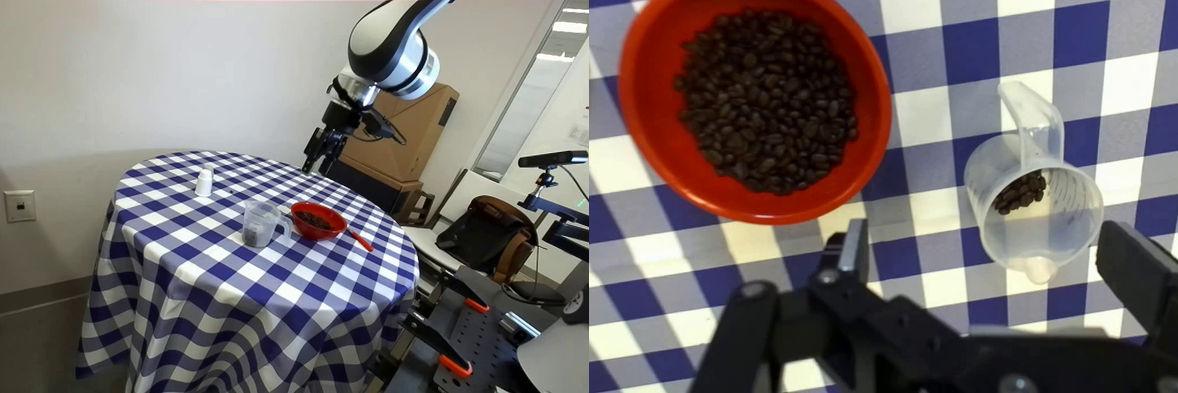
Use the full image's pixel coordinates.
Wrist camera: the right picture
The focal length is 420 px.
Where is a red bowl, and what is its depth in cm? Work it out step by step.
Location: (653, 98)
Endpoints: (619, 103), (891, 103)
Size in pixels = 891 − 619 = 272 px
True size ≈ 16.8 cm
Distance = focal length × true size ÷ size in pixels = 420 × 16.8 ÷ 272 = 25.9 cm
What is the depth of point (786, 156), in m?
0.31
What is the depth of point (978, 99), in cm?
33.4
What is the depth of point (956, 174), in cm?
36.3
